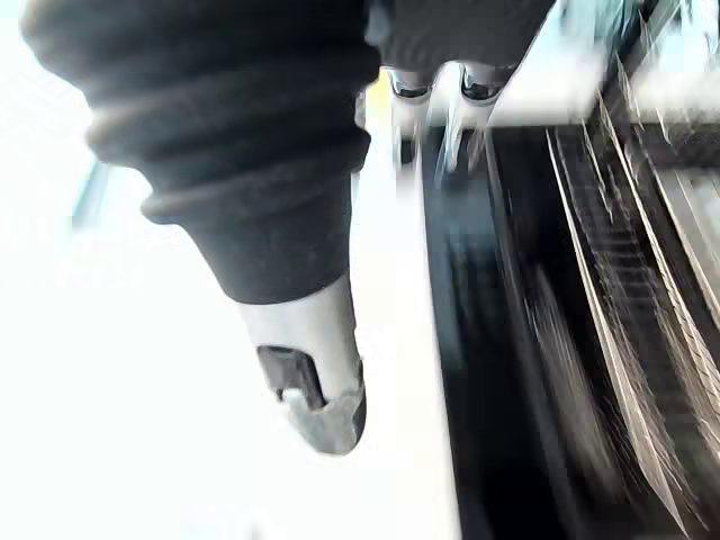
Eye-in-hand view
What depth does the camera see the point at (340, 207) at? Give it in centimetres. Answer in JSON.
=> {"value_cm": 6.4}
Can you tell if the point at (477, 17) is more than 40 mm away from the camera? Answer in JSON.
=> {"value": true}
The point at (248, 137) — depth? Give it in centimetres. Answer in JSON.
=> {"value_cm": 5.0}
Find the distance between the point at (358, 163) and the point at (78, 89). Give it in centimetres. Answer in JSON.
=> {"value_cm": 4.3}
